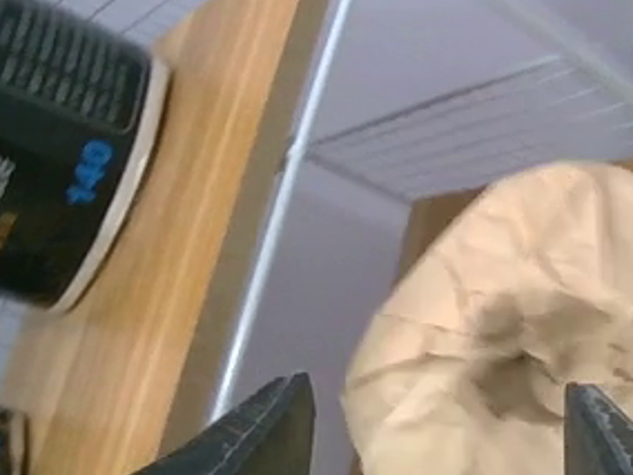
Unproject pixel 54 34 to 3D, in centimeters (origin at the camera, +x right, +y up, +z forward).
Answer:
(-8.0, 6.3, 29.1)

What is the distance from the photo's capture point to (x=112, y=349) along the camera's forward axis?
0.258 metres

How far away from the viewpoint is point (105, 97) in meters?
0.289

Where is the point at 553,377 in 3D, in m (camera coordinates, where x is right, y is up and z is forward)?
(0.055, -0.032, 0.195)

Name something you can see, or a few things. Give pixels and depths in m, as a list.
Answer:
- shelf (215, 201): 0.229 m

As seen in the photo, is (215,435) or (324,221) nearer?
(215,435)

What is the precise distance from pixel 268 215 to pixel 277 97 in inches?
1.19

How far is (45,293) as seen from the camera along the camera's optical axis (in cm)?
30.2

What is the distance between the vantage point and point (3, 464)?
0.281 m

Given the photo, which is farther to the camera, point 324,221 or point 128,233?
point 324,221

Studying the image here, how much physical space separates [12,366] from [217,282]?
17.4cm

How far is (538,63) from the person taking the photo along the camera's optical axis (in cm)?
29.0

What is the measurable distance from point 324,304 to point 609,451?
38.6cm

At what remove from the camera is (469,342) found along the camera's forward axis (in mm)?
197

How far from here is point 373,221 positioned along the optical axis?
0.495 metres

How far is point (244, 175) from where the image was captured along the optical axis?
0.219 meters

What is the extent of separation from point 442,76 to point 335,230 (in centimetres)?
15.0

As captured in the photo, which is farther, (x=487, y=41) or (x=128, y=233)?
(x=487, y=41)
